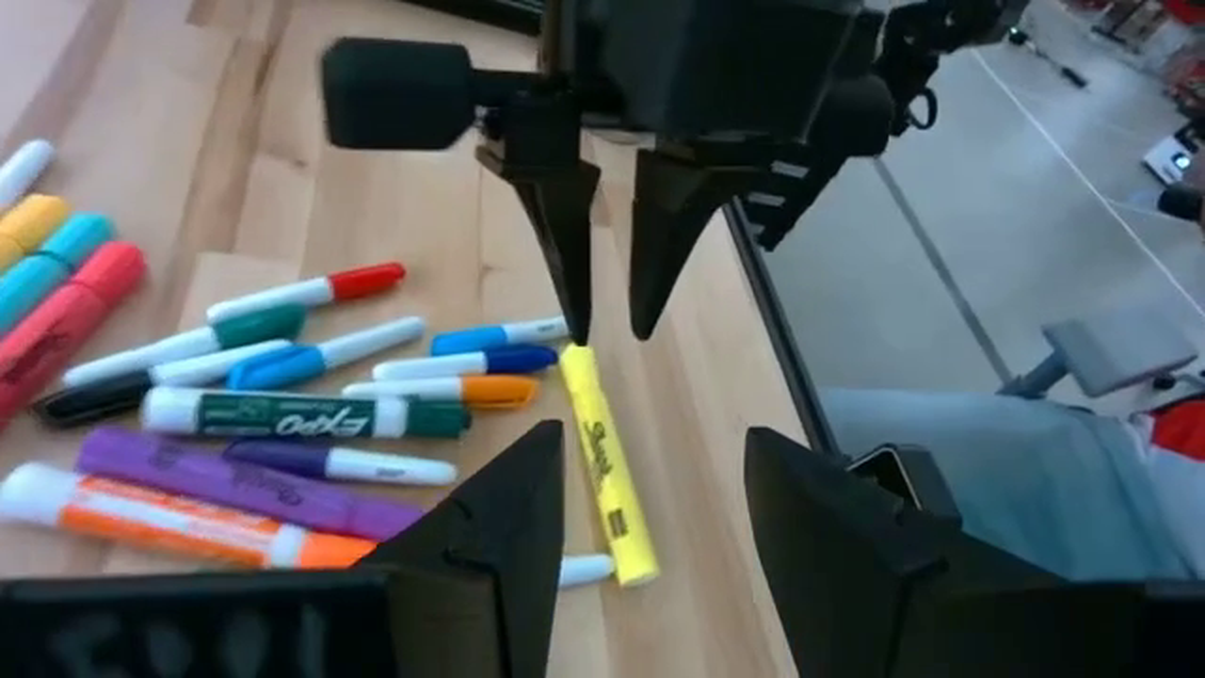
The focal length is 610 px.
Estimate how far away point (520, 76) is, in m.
0.188
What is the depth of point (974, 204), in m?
2.608
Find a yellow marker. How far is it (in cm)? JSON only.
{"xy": [626, 528], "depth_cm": 26.2}
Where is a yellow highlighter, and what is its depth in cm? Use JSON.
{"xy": [40, 213], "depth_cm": 25.2}
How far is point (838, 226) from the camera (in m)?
2.103
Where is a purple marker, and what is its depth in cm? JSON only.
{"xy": [136, 458], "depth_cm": 21.2}
